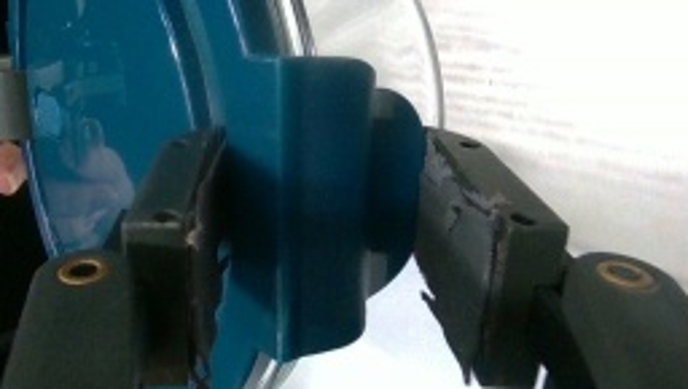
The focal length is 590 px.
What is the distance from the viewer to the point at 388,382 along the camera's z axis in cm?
41.0

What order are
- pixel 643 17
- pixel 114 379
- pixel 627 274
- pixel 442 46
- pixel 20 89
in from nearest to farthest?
pixel 114 379 → pixel 627 274 → pixel 20 89 → pixel 643 17 → pixel 442 46

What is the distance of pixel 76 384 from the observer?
0.050 meters

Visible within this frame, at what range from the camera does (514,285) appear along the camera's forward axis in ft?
0.250

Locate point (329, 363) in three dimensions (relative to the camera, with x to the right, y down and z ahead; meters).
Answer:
(-0.013, 0.124, 0.443)

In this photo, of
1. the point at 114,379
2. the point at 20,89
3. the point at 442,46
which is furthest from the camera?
the point at 442,46

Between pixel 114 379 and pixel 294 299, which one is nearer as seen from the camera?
pixel 114 379

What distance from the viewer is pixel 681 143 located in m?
0.338

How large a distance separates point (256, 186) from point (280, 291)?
17 mm

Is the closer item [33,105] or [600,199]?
[33,105]

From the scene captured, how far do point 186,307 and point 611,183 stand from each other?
0.329 meters

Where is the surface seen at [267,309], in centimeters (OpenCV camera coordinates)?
(-1.3, 1.9, 9.6)

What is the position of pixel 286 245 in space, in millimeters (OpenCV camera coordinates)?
(-9, 8, 91)

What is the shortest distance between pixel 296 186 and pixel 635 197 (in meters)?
0.302

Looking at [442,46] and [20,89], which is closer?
[20,89]

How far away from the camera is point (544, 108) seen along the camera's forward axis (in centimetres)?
39.0

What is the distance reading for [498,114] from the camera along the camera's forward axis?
40.9 cm

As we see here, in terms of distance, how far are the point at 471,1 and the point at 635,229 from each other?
21.2 centimetres

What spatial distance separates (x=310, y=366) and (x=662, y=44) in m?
0.315

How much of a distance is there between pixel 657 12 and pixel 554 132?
91 millimetres

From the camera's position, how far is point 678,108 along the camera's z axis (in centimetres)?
34.4

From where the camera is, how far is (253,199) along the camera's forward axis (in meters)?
0.093

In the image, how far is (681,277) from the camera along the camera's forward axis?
0.320m
